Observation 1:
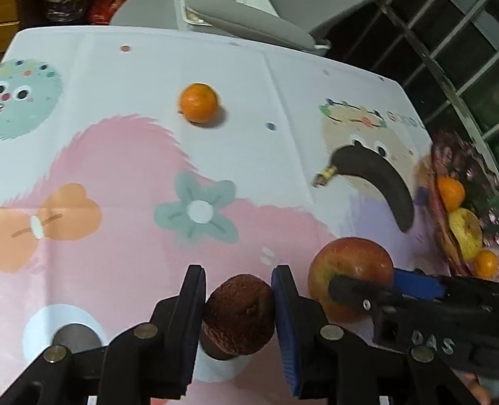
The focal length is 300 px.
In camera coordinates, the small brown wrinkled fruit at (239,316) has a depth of 10.4 centimeters.
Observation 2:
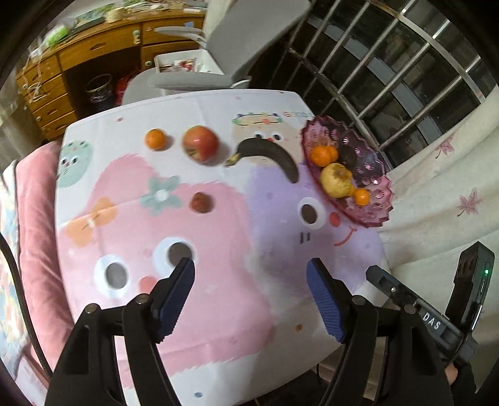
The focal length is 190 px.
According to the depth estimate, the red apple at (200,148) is 28.8 centimeters from the camera.
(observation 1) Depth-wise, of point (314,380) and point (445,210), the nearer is point (314,380).
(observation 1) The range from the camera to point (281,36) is 42.0 centimeters.
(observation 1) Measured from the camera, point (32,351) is 15.8 centimeters away.
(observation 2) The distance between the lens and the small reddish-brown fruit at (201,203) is 28.6 centimeters.
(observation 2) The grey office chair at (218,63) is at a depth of 59.8 centimeters.
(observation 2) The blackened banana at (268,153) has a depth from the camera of 36.6 centimeters.
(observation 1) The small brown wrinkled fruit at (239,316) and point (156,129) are 22.0 centimeters apart.
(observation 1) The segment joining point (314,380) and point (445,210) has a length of 29.1 centimeters.
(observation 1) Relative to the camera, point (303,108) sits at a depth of 36.7 centimeters.
